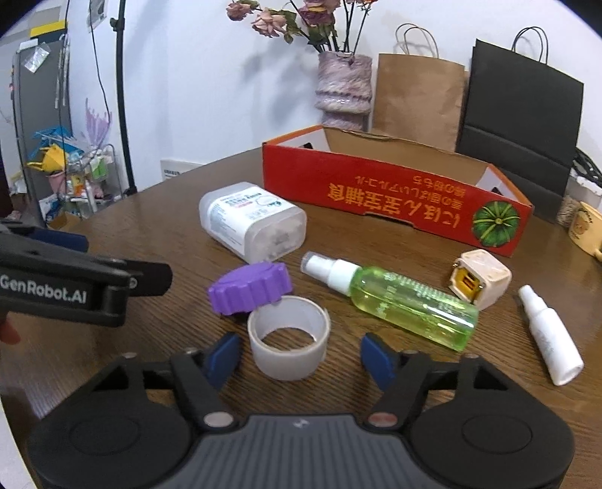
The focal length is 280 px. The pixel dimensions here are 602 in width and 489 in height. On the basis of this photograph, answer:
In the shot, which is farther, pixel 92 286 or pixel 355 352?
pixel 355 352

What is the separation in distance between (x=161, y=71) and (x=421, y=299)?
131.5cm

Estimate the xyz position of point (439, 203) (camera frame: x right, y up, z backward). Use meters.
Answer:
(0.150, 0.075, -0.273)

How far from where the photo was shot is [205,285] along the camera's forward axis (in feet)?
0.695

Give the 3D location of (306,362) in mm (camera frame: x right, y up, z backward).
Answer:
(2, -48, -142)

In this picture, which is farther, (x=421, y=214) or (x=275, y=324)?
(x=421, y=214)

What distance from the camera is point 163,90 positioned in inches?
35.92

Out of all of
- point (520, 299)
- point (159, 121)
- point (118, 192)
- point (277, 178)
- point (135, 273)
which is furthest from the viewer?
point (118, 192)

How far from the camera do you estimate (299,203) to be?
0.341 meters

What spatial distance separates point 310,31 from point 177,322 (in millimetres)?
655

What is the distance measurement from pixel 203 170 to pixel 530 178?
0.636 meters

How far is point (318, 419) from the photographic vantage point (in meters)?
0.057

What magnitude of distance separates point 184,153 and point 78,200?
0.921 metres

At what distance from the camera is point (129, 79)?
3.178 feet

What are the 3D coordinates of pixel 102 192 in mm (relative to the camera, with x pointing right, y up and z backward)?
(-1312, 525, -1445)

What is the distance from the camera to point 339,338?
0.577ft

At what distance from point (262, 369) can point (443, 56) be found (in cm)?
71.5

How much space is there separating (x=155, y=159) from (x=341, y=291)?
1.353m

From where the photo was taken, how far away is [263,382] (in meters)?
0.149

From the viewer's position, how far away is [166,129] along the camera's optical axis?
40.14 inches

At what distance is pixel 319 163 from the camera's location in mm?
300

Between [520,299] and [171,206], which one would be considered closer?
[520,299]

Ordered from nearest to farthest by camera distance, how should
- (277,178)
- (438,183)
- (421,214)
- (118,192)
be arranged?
1. (438,183)
2. (421,214)
3. (277,178)
4. (118,192)
